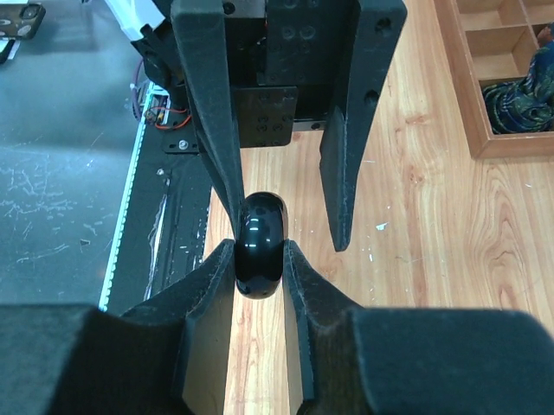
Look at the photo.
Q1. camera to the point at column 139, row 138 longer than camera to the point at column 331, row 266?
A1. yes

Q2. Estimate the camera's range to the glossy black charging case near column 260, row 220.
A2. 0.140 m

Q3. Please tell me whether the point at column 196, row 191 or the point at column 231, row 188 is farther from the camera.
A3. the point at column 196, row 191

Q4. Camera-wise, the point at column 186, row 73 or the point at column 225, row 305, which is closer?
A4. the point at column 225, row 305

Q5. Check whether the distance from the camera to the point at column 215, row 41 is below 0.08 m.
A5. no

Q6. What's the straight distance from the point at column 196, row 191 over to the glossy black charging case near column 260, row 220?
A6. 0.345 m

